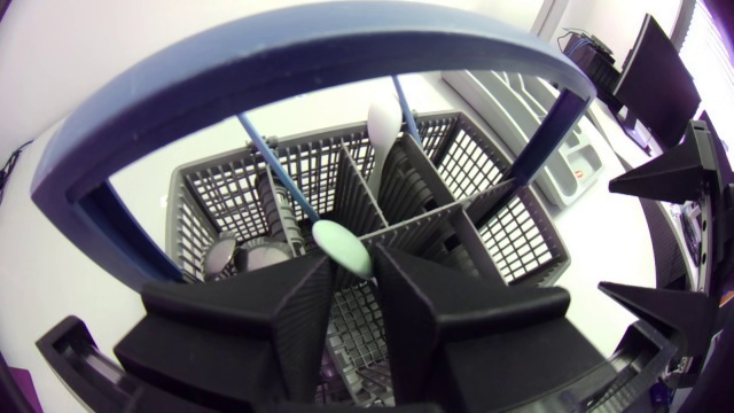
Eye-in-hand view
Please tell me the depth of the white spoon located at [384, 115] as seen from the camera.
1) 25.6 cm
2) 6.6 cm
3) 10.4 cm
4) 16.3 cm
4) 16.3 cm
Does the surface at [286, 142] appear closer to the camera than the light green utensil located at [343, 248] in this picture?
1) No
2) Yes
1) No
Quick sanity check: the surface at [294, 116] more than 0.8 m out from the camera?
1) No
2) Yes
1) No
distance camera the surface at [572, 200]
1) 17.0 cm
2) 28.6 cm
2) 28.6 cm
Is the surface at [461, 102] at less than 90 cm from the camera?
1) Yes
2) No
1) Yes
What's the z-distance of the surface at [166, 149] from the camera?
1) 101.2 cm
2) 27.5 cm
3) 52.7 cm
2) 27.5 cm
